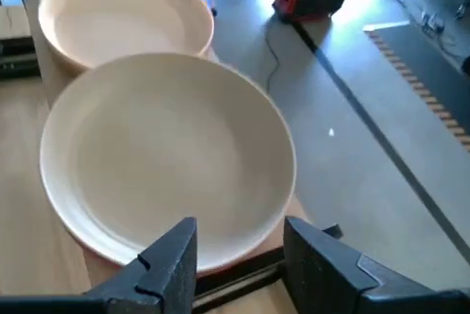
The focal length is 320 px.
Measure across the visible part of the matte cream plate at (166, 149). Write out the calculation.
True span ≈ 19.4 cm
Opposite edges: (41, 148), (295, 173)
Span in the image = √((295 − 41)² + (173 − 148)²) = 255 px
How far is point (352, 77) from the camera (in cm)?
204.8
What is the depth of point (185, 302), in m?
0.079
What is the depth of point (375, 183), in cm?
164.6
